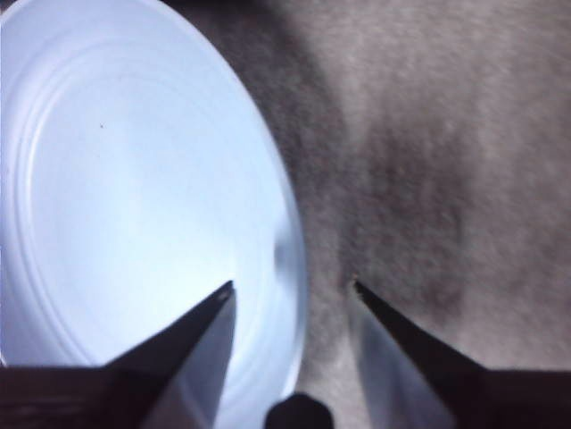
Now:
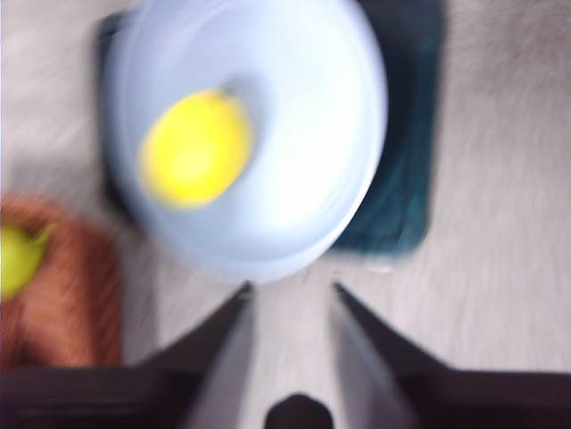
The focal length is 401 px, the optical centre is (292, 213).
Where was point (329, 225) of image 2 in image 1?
out of view
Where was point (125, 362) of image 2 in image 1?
out of view
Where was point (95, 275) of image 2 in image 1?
out of view
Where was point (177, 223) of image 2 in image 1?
out of view
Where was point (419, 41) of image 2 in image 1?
out of view
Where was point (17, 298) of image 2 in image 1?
out of view
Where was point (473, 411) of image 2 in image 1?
on the gripper
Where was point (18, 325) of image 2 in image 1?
out of view
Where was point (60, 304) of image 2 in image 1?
out of view
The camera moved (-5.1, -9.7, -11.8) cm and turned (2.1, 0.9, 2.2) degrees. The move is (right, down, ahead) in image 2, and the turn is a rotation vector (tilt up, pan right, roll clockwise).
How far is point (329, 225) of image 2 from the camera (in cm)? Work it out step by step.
In image 1: out of view, so can't triangulate
Estimated depth ≈ 23.0 cm
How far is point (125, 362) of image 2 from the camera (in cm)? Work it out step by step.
In image 1: out of view, so can't triangulate
Estimated depth ≈ 36.9 cm
